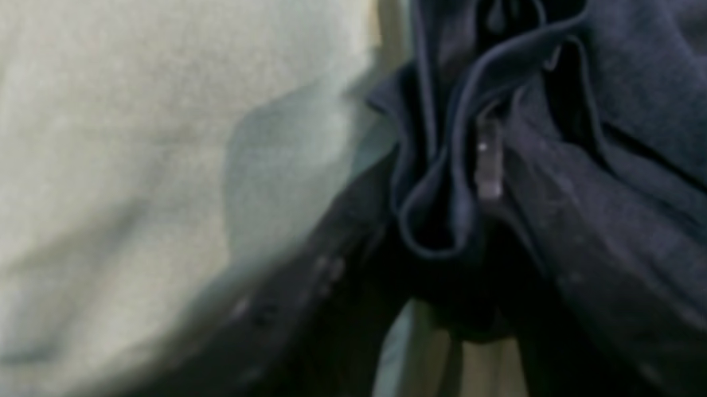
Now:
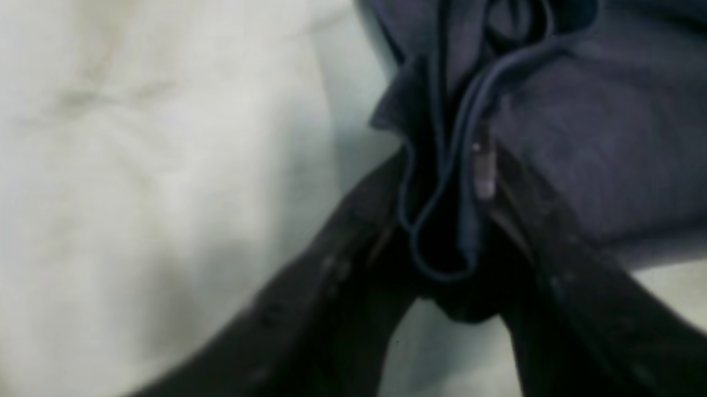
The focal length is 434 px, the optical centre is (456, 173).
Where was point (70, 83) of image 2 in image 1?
out of view
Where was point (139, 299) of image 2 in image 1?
out of view
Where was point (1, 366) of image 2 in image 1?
out of view
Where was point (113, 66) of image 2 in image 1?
out of view
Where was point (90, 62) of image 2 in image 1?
out of view
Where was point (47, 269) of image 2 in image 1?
out of view
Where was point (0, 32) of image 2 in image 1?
out of view
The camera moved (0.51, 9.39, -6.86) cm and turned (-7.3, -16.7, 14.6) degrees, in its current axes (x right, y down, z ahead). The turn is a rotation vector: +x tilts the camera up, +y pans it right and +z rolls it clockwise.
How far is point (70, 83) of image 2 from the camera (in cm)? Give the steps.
In image 1: out of view, so can't triangulate
Depth: about 17.7 cm
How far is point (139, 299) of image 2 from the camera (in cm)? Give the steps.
In image 1: out of view, so can't triangulate
Depth: about 18.2 cm
